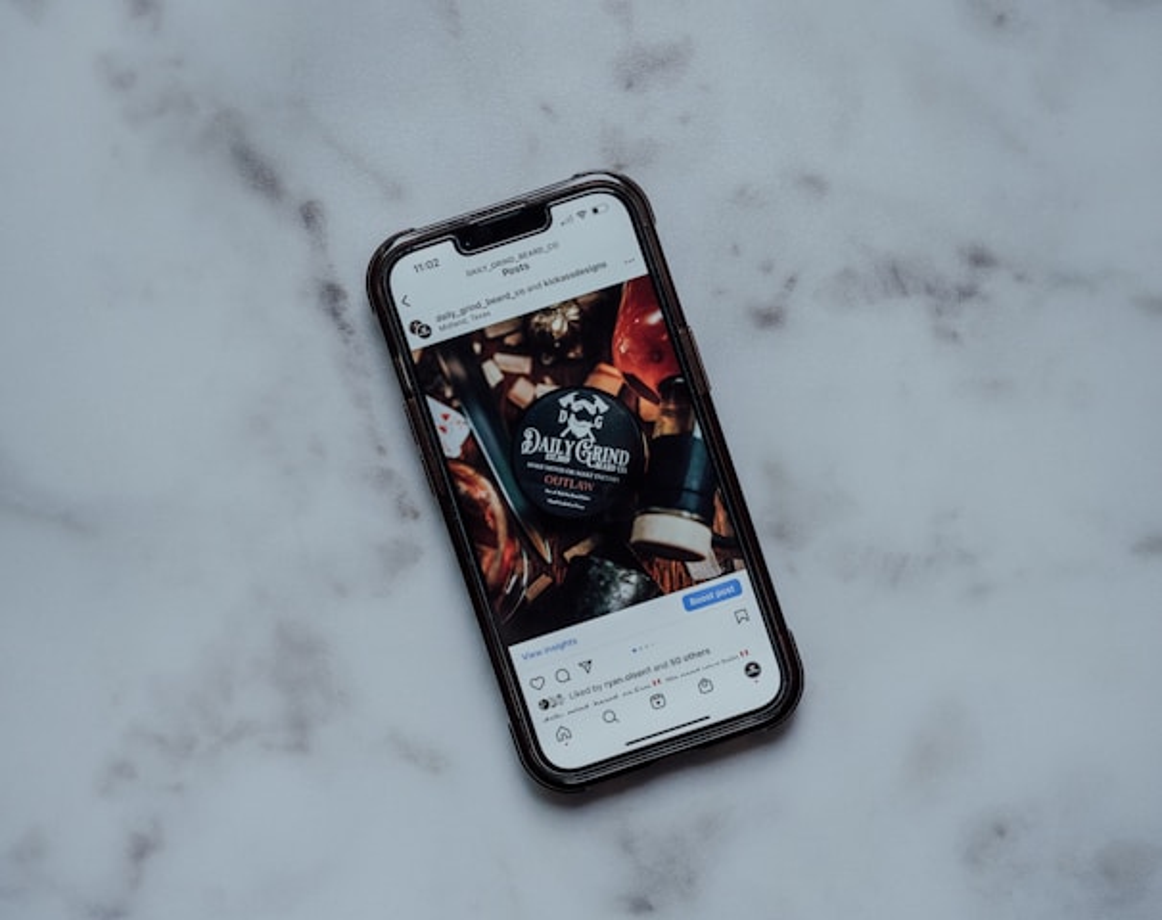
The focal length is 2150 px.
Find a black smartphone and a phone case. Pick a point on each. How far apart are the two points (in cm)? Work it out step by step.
Black smartphone: at (581, 478), depth ≈ 55.7 cm
Phone case: at (459, 524), depth ≈ 56.0 cm
Offset in the image plane ≈ 3.4 cm
Depth offset = 56.0 − 55.7 = 0.3 cm
Distance = √(offset in the image plane² + depth offset²) = √(3.4² + 0.3²) = 3.4 cm
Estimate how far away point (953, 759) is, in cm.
56.9
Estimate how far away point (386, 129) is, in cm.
56.8
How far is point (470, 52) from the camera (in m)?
0.57
